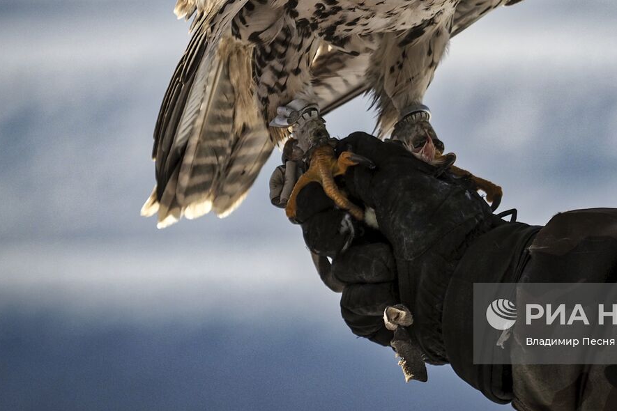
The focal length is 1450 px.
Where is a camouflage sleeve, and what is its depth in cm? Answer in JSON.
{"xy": [563, 262], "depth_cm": 116.1}
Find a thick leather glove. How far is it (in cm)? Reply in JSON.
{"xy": [403, 242], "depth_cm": 131.4}
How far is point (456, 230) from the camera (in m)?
1.294
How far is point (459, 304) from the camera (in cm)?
122.8
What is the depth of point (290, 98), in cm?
161.4
